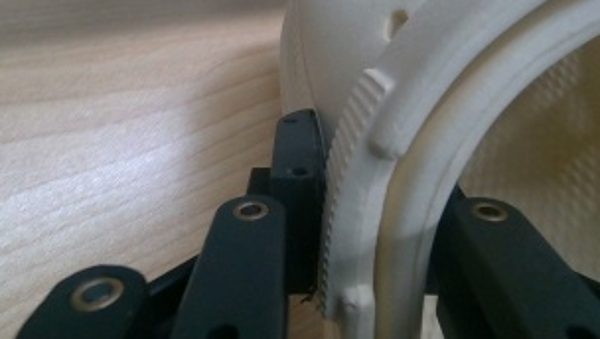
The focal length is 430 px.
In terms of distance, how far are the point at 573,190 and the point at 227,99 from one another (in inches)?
5.41

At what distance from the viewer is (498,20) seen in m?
0.065

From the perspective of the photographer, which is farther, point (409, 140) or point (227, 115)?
point (227, 115)

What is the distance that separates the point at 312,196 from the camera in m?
0.085

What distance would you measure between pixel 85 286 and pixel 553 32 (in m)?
0.081

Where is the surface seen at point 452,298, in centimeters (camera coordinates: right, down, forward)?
(2.7, 2.3, 7.5)

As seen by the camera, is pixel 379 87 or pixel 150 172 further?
pixel 150 172

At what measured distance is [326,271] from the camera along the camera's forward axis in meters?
0.079

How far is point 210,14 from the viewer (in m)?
0.188

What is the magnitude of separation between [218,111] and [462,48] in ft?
0.402

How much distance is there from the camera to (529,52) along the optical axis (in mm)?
67

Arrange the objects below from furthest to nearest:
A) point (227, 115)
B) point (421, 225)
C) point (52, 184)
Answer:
point (227, 115), point (52, 184), point (421, 225)

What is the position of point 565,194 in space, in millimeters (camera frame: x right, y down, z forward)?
(99, 9, 155)

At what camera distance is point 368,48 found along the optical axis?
9.8cm

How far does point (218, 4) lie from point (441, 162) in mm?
153

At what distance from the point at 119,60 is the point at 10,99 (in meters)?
0.038

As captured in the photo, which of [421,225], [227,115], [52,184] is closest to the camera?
[421,225]

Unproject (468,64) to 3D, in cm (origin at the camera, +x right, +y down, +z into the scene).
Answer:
(2.8, -1.7, 6.9)

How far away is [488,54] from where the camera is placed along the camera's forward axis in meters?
0.068

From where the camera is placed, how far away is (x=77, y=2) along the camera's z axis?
16.1 centimetres

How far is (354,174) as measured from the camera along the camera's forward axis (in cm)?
7.3

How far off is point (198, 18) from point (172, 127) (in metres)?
0.054

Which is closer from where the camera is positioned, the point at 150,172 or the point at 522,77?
the point at 522,77
